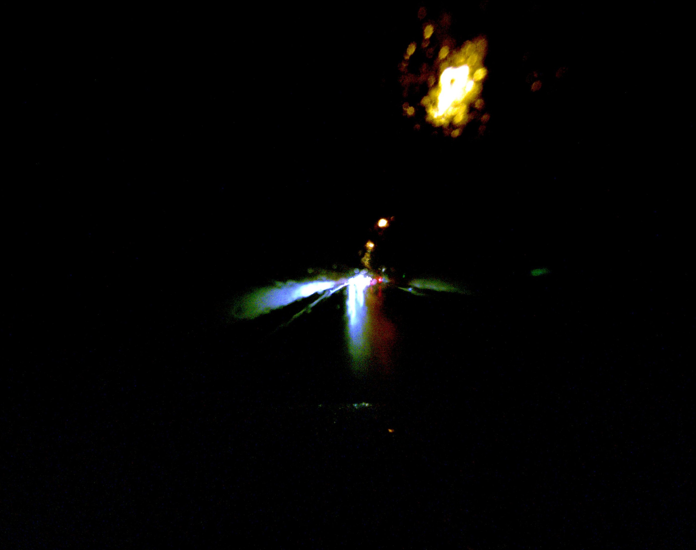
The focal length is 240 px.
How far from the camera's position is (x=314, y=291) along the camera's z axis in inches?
841

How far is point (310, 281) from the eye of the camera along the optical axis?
20476 mm

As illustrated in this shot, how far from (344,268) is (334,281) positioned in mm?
18484

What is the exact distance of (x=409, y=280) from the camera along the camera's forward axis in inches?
1184

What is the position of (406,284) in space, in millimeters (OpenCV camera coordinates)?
(7365, 921, 31387)

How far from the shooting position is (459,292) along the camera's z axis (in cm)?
1537

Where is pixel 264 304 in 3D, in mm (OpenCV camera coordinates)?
(-3339, 1048, 9652)

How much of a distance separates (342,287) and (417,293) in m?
17.8

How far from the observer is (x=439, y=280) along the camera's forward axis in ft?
63.0

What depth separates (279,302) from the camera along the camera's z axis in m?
11.5

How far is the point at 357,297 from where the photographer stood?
18595 millimetres

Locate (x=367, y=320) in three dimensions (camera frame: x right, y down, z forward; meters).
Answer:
(0.67, 1.58, 9.14)

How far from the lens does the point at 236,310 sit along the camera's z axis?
731cm

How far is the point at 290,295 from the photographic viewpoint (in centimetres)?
1363
